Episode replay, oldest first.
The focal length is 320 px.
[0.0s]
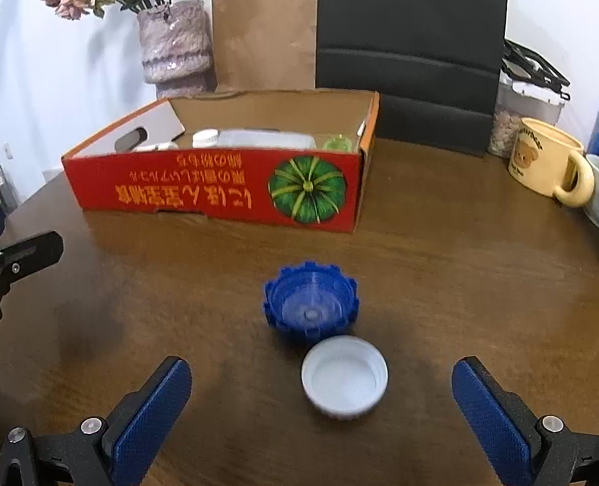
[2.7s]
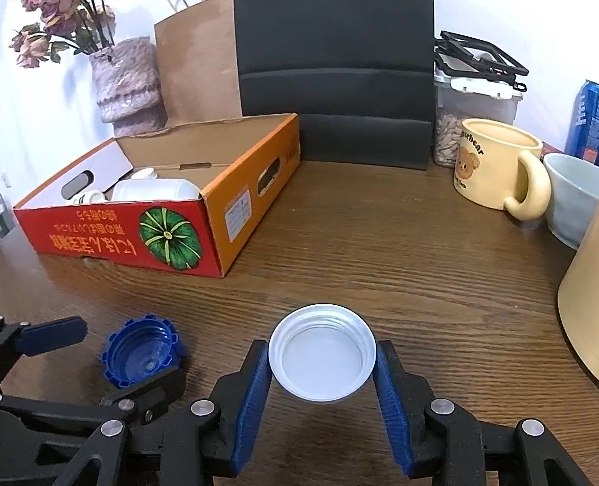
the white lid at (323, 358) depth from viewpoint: 0.109 m
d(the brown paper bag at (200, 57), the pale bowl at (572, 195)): 0.523 m
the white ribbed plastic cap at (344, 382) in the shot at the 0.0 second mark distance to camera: 0.132 m
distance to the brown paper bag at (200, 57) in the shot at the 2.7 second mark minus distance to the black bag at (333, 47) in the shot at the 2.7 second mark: 0.101 m
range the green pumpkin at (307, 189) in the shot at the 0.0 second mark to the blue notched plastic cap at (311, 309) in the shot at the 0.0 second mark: 0.089 m
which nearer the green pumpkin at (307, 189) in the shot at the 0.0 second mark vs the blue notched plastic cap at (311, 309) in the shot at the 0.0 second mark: the blue notched plastic cap
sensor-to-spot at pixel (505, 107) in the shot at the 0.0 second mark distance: 0.338 m
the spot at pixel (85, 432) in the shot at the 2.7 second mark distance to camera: 0.080 m
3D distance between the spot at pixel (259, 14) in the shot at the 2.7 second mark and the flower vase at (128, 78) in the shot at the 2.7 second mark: 0.276 m
